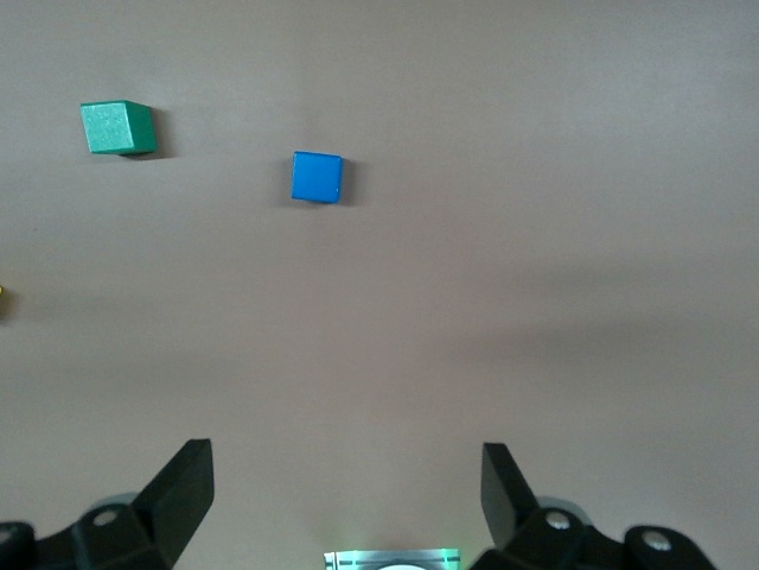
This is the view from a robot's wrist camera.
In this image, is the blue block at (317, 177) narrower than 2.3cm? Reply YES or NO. NO
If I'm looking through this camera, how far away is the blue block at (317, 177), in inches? around 19in
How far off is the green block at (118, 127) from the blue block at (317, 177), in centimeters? around 21cm
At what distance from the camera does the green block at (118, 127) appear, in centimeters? around 47cm
